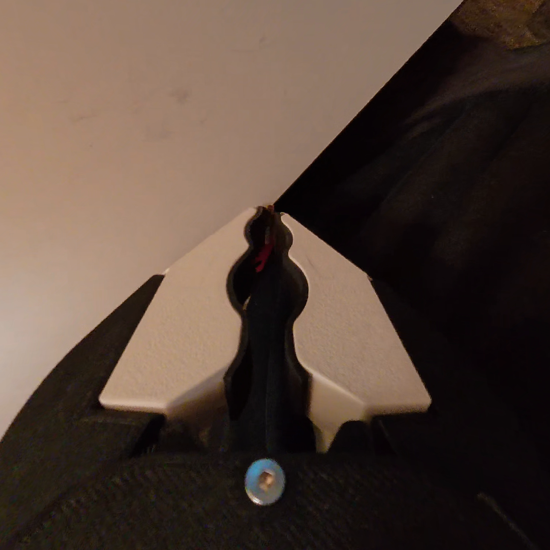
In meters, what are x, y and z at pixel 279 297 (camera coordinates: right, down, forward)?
(0.002, 0.009, 0.151)

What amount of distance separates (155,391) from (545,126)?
0.552ft

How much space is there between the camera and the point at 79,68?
14.1cm

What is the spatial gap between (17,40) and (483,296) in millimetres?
216

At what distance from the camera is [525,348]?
0.384 feet

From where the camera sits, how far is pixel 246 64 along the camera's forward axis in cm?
14.7

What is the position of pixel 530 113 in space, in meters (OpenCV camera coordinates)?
(0.108, -0.070, 0.141)

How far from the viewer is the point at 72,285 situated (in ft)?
0.48

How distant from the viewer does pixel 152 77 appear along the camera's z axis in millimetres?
144

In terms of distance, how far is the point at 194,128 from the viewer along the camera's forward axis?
0.15 meters

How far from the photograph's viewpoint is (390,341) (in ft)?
0.26

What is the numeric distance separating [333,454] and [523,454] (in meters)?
0.03

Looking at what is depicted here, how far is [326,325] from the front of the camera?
0.08m

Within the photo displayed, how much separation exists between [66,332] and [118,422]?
10.5 centimetres

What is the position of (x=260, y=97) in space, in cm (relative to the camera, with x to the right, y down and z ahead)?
(-0.7, -8.1, 14.9)

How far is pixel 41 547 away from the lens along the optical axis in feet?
0.15
